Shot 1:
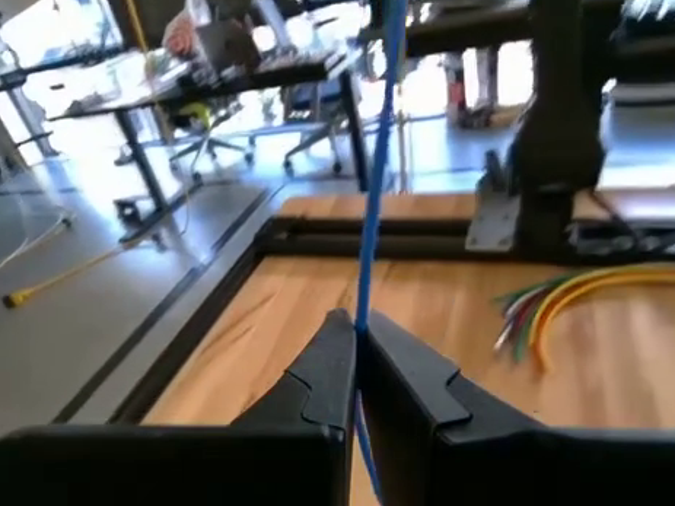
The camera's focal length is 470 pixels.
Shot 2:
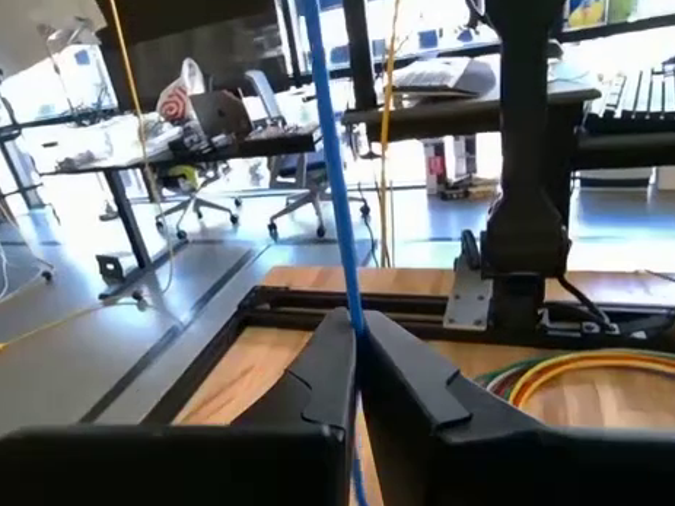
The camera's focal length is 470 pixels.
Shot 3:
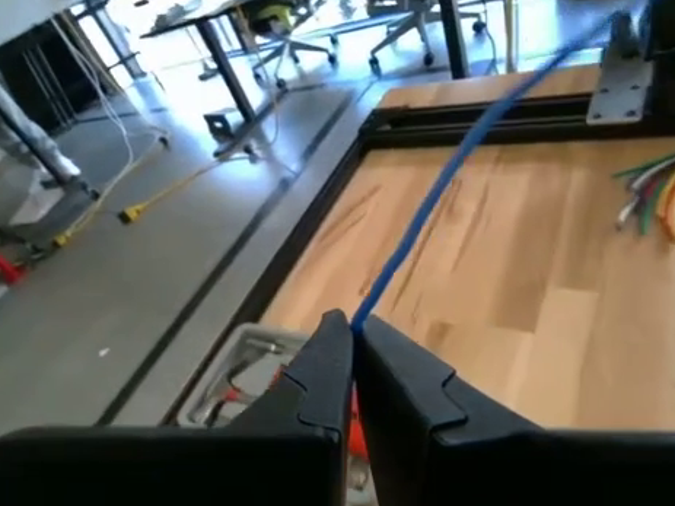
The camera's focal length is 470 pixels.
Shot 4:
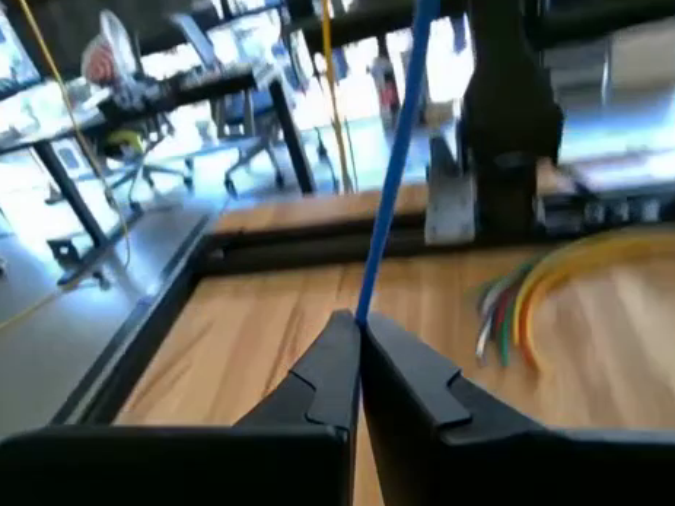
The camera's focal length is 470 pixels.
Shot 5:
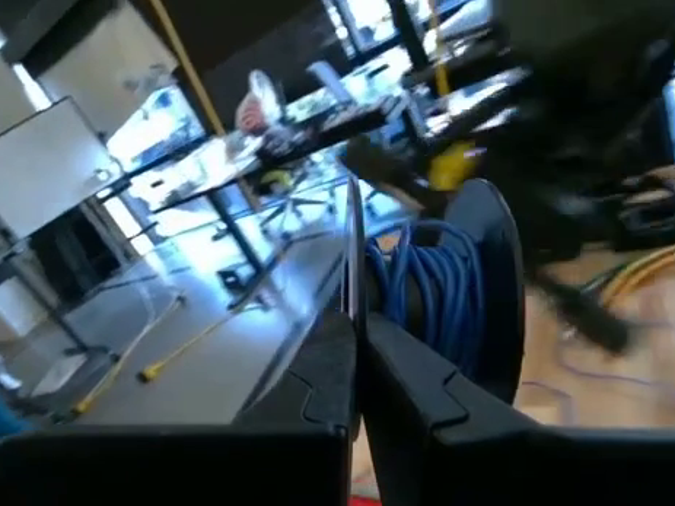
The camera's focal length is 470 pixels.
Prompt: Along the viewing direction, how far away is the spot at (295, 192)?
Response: Around 385.5 cm.

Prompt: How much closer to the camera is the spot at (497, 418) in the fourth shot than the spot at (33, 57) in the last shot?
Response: 401.5 cm.

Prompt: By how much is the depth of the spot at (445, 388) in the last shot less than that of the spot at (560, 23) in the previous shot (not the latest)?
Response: 33.1 cm.

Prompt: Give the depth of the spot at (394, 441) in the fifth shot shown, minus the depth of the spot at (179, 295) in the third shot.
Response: -194.9 cm.

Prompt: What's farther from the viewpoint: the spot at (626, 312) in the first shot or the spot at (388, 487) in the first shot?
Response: The spot at (626, 312) in the first shot.

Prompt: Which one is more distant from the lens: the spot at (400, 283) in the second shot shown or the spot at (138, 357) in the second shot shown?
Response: The spot at (138, 357) in the second shot shown.

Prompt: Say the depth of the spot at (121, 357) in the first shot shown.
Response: Around 174.7 cm.

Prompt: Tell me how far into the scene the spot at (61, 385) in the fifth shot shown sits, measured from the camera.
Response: Around 301.5 cm.

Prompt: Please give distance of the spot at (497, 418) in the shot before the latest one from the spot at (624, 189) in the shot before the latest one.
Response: Around 51.7 cm.

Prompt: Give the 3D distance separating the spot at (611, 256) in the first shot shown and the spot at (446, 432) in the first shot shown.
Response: Around 49.4 cm.

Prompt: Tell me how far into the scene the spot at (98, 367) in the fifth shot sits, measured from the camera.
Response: Around 311.4 cm.

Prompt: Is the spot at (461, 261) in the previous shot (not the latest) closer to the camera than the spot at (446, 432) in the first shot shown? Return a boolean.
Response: False

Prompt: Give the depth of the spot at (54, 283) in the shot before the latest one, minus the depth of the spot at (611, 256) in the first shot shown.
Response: 210.8 cm.

